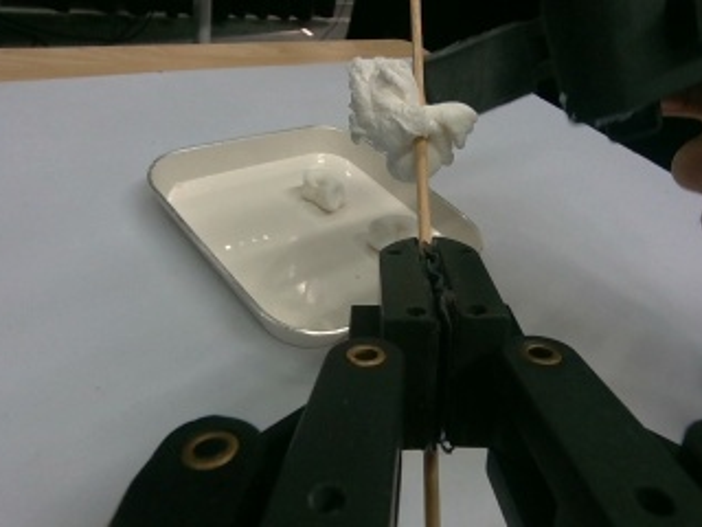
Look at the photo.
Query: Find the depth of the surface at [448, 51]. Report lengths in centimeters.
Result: About 15.9 cm
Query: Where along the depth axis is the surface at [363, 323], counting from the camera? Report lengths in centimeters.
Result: About 8.9 cm
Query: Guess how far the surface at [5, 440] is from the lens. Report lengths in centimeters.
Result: About 16.4 cm
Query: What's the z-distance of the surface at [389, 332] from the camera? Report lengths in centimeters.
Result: About 8.0 cm
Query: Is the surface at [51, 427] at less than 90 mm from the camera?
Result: No
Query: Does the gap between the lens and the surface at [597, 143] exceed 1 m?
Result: No
